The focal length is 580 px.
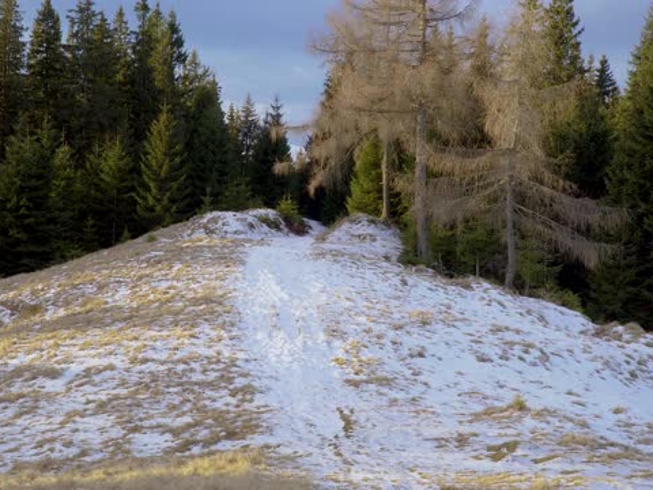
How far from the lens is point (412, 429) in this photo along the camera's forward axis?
30.9 ft

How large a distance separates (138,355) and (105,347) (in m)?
0.99

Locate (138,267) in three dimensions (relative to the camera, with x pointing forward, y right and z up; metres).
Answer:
(18.90, -6.17, -0.73)

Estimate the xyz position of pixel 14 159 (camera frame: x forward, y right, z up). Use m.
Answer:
(31.20, -17.03, 4.64)

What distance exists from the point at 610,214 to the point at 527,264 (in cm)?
323

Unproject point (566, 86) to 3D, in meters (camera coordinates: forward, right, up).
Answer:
(18.57, 7.48, 4.94)

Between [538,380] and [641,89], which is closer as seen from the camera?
[538,380]

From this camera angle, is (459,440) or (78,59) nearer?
(459,440)

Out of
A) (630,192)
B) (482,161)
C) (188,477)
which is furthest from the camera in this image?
(630,192)

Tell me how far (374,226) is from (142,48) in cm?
3036

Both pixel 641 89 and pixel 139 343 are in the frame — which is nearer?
pixel 139 343

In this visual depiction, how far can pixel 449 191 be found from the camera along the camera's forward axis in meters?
20.6

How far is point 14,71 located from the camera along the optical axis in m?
39.8

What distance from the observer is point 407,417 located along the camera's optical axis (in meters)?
9.95

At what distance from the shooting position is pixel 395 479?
7.08 m

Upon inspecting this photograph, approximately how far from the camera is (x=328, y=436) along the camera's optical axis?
888cm

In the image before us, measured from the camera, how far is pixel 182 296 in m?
15.9

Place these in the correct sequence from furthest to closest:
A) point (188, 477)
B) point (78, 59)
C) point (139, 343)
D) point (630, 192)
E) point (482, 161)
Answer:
point (78, 59), point (630, 192), point (482, 161), point (139, 343), point (188, 477)

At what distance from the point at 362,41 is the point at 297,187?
34.7 m

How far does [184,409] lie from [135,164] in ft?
113

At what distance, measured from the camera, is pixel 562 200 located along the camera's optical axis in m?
19.4

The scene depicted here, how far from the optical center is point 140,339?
42.4 ft

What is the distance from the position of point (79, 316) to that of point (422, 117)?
14.1m
